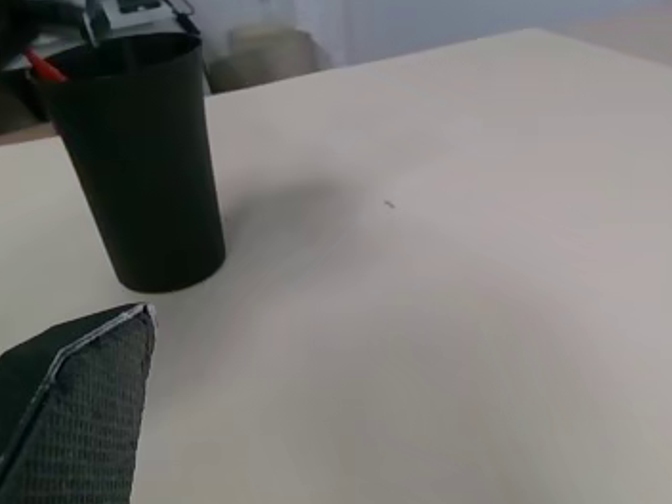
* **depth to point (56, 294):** 38.9 centimeters.
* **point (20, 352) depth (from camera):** 7.5 centimeters.
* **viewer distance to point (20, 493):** 6.2 centimeters.
